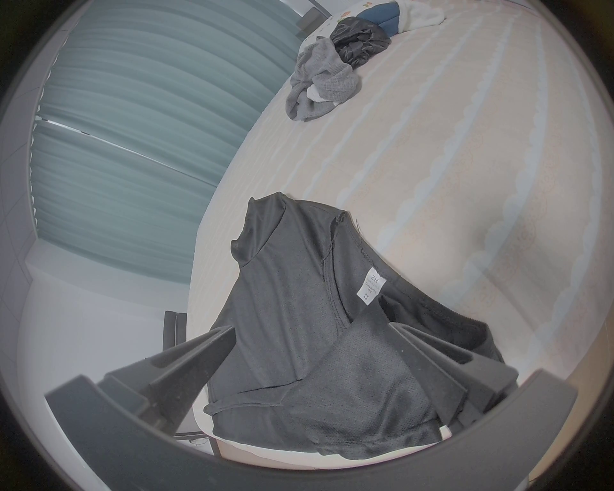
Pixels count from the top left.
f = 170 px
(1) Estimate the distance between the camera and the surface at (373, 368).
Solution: 11.0 cm
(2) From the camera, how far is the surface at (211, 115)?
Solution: 102.5 cm
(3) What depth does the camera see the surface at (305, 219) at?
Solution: 23.1 cm
